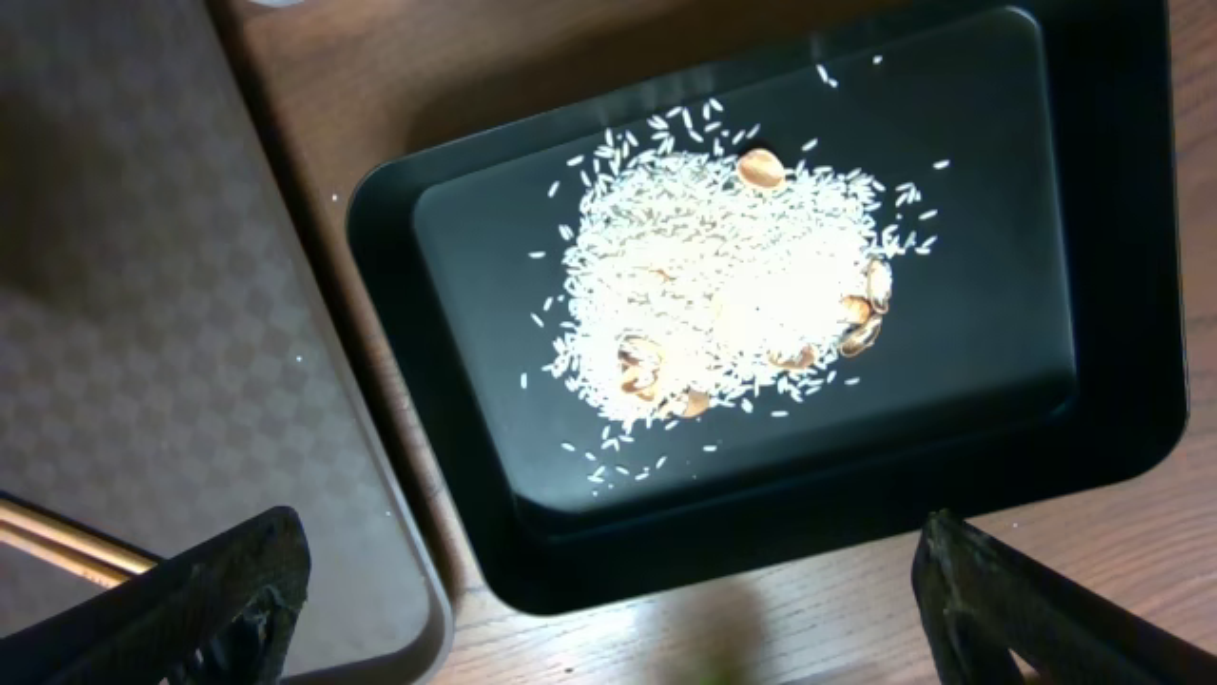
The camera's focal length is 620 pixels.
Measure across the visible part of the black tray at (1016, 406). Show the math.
Actual span ≈ 27.0 cm
Opposite edges: (411, 388), (1174, 205)
Apparent span = √((1174 - 411)² + (388 - 205)²) = 785 px
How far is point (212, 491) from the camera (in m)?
0.282
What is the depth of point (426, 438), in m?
0.228
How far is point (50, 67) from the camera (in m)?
0.234
